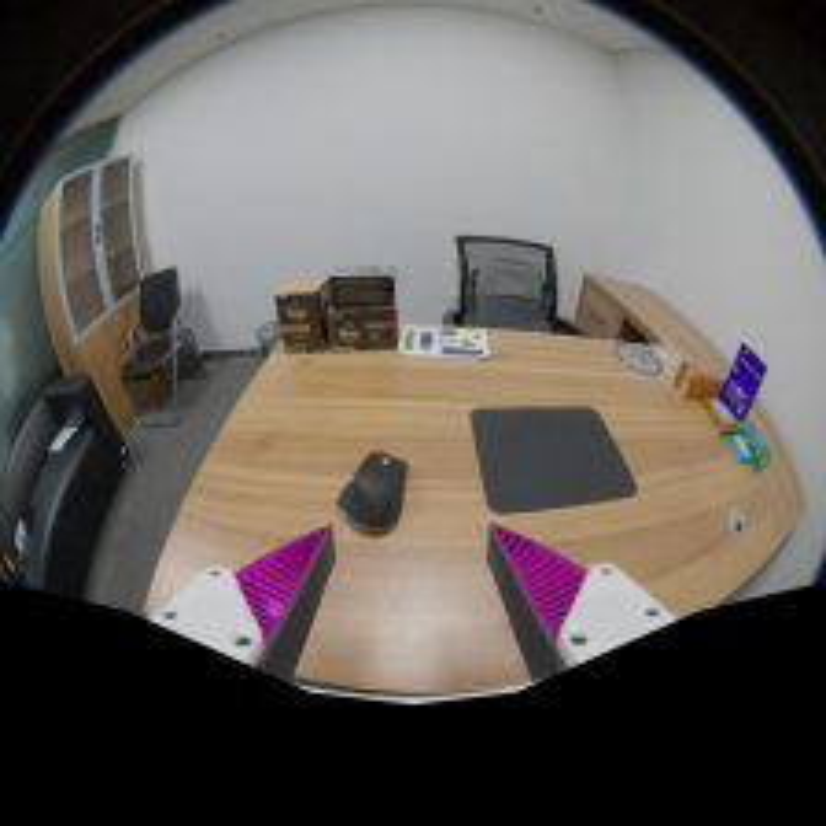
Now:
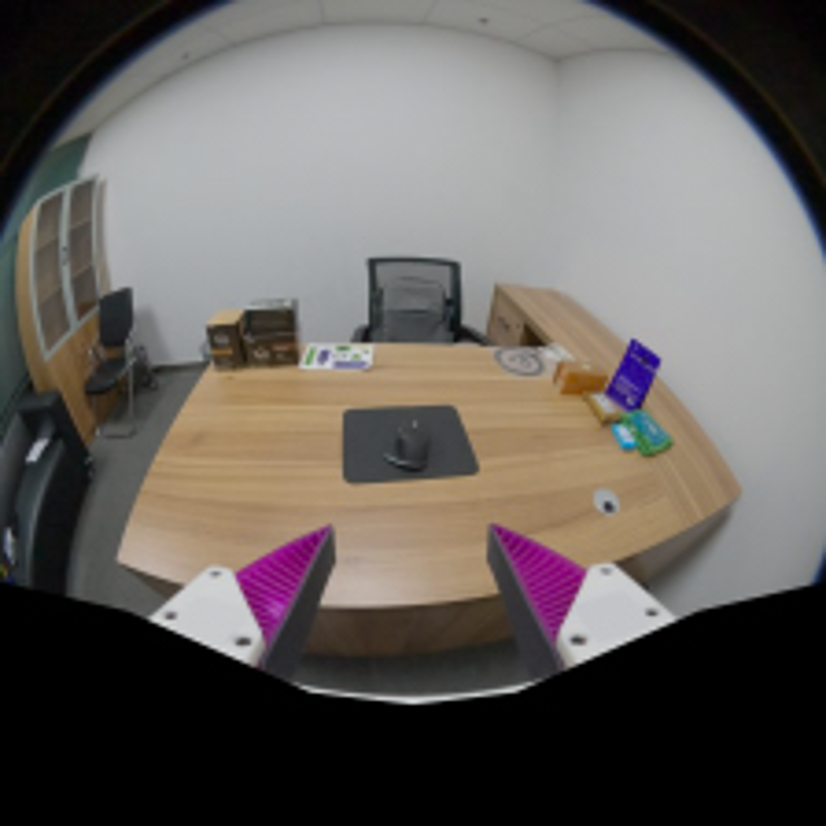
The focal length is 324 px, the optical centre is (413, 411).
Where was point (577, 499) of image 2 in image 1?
[718, 520]
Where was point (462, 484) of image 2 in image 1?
[624, 508]
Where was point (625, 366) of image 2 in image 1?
[735, 372]
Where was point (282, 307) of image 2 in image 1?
[378, 275]
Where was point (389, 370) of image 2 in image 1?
[509, 361]
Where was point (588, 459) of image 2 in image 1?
[719, 473]
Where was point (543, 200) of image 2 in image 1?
[621, 190]
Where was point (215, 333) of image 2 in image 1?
[288, 305]
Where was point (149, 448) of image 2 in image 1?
[195, 439]
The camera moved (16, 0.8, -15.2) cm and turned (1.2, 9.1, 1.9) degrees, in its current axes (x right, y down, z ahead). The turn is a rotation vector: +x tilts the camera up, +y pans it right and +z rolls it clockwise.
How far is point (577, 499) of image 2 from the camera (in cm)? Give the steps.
Same point in image 1: (718, 520)
Lens distortion: too large to triangulate
Estimated depth ≈ 56.0 cm
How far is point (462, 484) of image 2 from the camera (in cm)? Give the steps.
Same point in image 1: (624, 508)
Lens distortion: too large to triangulate
Estimated depth ≈ 57.6 cm
